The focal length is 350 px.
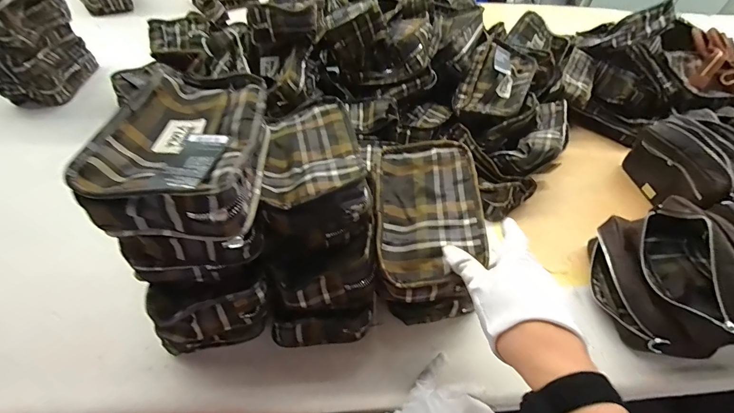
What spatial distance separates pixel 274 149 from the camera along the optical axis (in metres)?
0.427

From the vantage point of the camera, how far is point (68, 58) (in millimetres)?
741

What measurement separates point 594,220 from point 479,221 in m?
0.369

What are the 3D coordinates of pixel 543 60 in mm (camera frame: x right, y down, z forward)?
(400, -331, 799)

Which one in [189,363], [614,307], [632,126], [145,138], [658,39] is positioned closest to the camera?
[145,138]

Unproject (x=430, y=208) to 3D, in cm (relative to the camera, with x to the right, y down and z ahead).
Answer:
(7.6, 0.2, 42.4)

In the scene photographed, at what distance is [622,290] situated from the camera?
0.478 metres

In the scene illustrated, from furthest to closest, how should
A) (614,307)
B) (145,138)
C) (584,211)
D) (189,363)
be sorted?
1. (584,211)
2. (614,307)
3. (189,363)
4. (145,138)

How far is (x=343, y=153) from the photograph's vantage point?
1.352 ft

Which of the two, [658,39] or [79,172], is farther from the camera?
[658,39]

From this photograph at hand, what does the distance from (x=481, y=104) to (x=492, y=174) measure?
141 millimetres

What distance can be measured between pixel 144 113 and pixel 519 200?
1.830ft

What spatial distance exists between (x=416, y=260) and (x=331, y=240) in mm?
99

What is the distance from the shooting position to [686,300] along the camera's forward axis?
446 mm

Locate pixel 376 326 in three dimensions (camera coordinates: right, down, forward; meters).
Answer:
(0.013, 0.158, 0.467)

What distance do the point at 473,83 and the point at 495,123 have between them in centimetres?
11.2

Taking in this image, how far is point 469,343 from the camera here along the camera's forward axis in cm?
45.9

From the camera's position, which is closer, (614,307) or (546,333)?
(546,333)

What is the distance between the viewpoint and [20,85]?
67.4 centimetres

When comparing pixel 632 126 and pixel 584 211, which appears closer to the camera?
pixel 584 211

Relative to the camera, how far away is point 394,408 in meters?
0.397

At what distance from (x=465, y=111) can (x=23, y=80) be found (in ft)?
2.740

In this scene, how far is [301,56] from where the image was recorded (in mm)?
596
